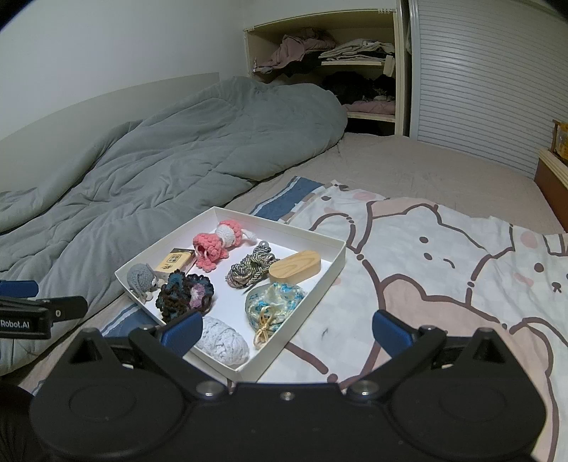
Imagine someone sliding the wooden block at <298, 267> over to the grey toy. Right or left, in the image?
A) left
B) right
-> A)
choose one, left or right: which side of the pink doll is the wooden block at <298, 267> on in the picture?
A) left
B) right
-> B)
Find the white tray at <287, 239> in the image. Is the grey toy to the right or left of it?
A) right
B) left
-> B)
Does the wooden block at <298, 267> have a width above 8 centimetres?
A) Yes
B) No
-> B)
